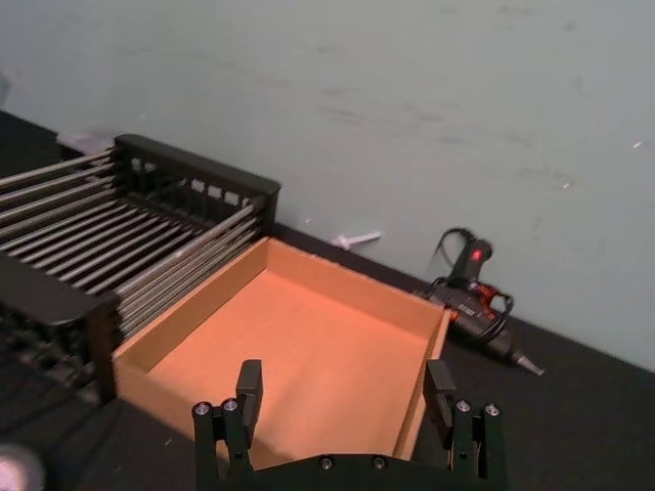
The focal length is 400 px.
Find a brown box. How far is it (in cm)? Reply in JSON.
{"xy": [342, 342], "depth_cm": 37.1}
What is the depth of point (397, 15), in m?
0.394
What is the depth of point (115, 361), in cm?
26.7
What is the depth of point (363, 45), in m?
0.418
